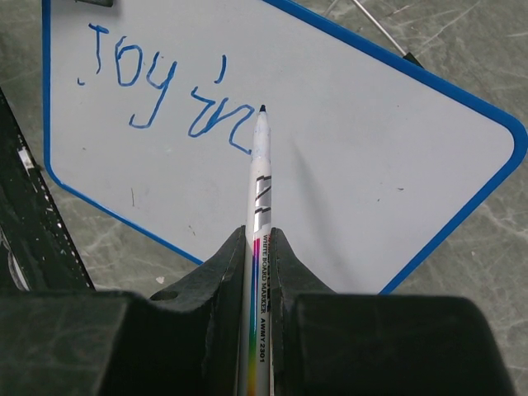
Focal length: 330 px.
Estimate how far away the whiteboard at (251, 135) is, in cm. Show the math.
Actual span ~ 30.8 cm
Edges: (43, 28), (445, 236)
Span in the image = sqrt((445 - 43)**2 + (236 - 28)**2) = 453 px
Distance = focal length * actual span / span in the image = 330 * 30.8 / 453 = 22.4 cm
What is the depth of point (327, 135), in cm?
20.8
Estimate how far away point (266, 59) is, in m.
0.19
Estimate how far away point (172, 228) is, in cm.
28.2
